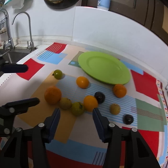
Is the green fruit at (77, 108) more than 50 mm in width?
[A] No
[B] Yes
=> A
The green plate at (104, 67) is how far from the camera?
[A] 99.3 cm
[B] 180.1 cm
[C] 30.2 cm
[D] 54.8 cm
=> C
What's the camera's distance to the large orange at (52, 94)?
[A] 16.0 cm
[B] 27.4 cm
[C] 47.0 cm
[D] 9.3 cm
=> A
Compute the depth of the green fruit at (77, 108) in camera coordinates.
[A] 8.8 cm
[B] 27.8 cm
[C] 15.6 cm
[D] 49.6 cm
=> C
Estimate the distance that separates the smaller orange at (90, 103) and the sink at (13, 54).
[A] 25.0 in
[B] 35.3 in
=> A
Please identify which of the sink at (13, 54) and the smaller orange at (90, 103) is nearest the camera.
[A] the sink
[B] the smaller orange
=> B
